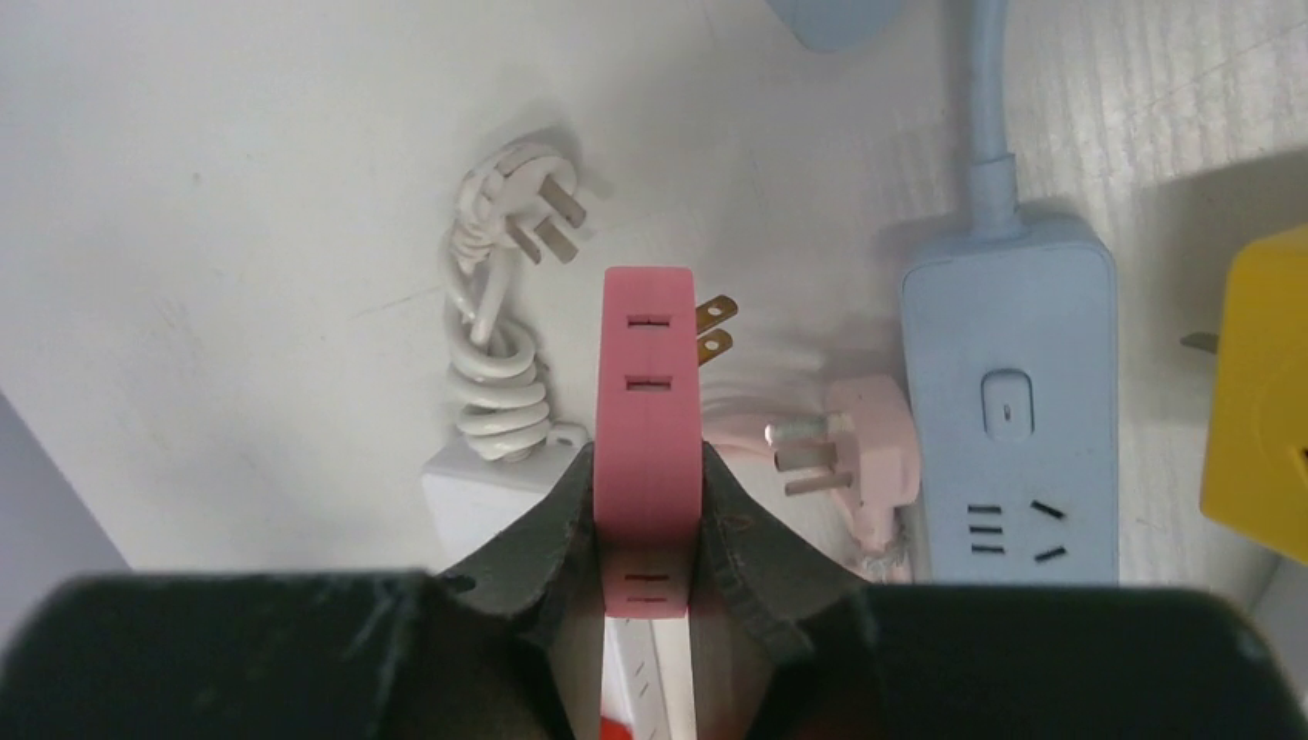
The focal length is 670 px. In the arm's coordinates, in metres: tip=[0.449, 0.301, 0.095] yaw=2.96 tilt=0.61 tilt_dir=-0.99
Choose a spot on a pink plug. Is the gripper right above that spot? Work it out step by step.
Pink plug: pixel (648, 401)
Where the gripper would land: (755, 341)
Error right in the image ≈ 0.012 m, after correcting for the viewing angle (in raw pixels, the point is left of the landing spot)
Error up in the image ≈ 0.029 m, after correcting for the viewing angle (in raw pixels, the point is below the landing spot)
Image right, in the arm's axes = (cos(yaw), sin(yaw)) = (cos(2.96), sin(2.96)) = (-0.984, 0.181)
Image up, in the arm's axes = (-sin(yaw), cos(yaw)) = (-0.181, -0.984)
Move = error right × image right + error up × image up = 0.012 × (-0.984, 0.181) + 0.029 × (-0.181, -0.984) = (-0.017, -0.026) m
New position = tip + move = (0.449, 0.301) + (-0.017, -0.026) = (0.432, 0.275) m
Distance to move = √((-0.017)² + (-0.026)²) = 0.031 m
Lined up (within 0.02 m)? 0.031 ≥ 0.02, so no
